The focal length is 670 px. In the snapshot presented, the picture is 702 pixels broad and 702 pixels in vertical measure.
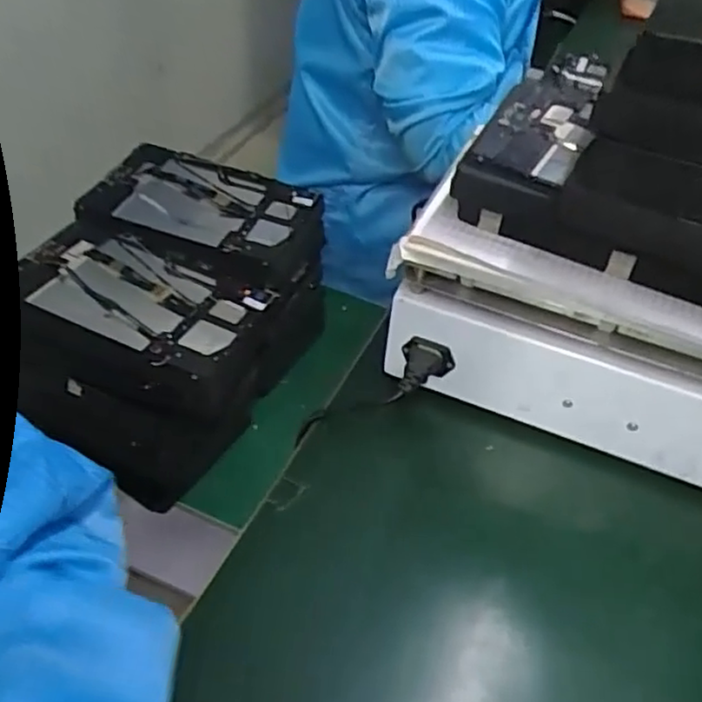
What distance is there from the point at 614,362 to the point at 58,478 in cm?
36.5

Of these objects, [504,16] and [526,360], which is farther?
[504,16]

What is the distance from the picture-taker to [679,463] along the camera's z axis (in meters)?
0.496

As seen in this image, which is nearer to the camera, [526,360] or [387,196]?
[526,360]

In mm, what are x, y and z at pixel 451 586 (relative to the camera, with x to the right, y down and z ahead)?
(70, 163, 464)

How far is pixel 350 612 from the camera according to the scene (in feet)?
1.471

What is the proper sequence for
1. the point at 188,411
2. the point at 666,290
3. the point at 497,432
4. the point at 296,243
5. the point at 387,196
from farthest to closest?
1. the point at 387,196
2. the point at 296,243
3. the point at 188,411
4. the point at 497,432
5. the point at 666,290

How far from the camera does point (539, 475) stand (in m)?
0.520

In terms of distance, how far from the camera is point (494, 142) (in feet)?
1.524

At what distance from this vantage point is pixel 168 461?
26.84 inches

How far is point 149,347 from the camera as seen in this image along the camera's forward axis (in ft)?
2.042

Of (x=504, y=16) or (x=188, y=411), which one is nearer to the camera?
(x=188, y=411)

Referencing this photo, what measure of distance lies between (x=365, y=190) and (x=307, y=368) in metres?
0.284

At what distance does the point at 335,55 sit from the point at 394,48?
172 millimetres

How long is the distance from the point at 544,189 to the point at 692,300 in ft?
0.395

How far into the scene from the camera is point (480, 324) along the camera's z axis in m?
0.492

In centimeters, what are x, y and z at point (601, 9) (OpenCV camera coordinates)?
(52.3, -71.4, 139.6)

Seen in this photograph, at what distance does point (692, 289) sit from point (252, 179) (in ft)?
1.853

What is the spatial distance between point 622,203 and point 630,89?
2.50 inches

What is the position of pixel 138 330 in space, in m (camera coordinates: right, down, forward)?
(-0.203, -0.019, 0.637)

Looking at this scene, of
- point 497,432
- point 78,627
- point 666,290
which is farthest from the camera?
point 497,432

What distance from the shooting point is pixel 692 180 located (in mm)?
360

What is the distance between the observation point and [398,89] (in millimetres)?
765
